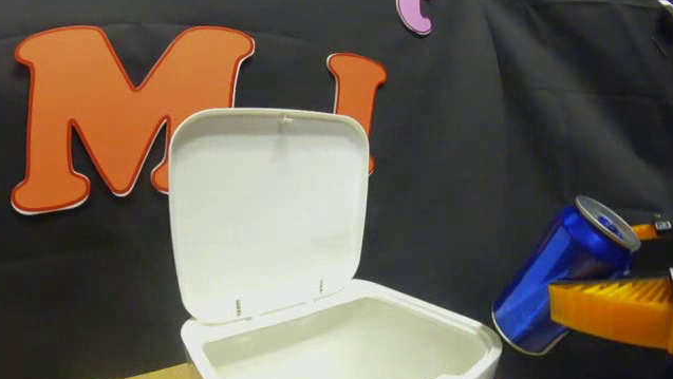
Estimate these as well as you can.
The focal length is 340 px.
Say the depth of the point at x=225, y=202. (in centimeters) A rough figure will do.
roughly 25 cm
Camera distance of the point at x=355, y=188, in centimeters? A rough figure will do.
roughly 33 cm
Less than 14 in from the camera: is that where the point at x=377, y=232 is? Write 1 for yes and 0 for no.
0
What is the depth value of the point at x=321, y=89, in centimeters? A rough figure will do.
roughly 60 cm
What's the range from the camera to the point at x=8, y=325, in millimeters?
roughly 281 mm
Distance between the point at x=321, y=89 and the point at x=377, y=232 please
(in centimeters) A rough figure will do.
roughly 35 cm
